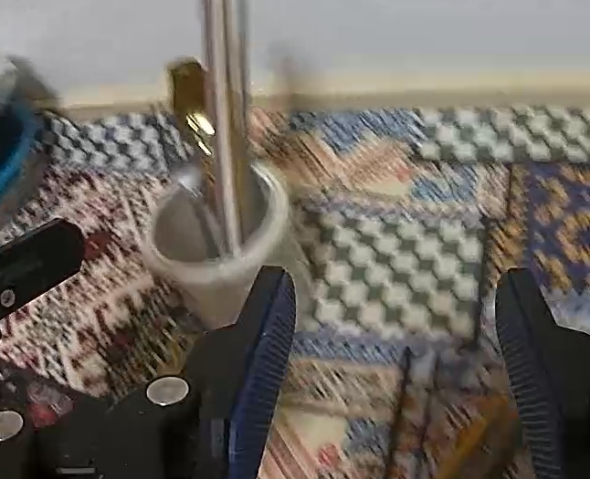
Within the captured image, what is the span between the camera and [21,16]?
0.497 m

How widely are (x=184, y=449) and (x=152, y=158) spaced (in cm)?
47.5

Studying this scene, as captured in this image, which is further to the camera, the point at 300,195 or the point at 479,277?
the point at 300,195

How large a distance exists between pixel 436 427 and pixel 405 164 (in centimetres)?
21.7

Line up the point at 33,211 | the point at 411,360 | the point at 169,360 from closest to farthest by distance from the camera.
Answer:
1. the point at 411,360
2. the point at 169,360
3. the point at 33,211

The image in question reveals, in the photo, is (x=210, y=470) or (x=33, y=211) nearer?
(x=210, y=470)

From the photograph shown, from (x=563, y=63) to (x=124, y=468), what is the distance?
1.407 ft

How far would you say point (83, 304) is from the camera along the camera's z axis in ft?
1.434

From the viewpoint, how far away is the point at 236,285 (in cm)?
31.4

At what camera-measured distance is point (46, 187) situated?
54.7 cm

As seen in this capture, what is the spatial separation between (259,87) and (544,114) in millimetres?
247

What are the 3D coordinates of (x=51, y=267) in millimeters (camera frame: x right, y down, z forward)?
(-115, 17, 250)

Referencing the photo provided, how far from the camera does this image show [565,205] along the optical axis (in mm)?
375

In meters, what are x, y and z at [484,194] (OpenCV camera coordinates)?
(0.141, -0.032, 0.404)

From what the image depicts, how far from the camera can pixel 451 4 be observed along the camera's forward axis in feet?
1.242

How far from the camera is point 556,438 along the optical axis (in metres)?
0.075

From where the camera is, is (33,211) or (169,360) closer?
(169,360)

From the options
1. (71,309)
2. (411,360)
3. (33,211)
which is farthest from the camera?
(33,211)

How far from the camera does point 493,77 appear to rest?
41.8cm

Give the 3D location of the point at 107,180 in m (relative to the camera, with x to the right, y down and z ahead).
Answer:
(-0.185, -0.052, 0.530)

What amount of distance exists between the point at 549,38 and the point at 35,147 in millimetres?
505

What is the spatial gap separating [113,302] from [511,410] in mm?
301

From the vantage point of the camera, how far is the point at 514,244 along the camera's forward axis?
1.212 feet
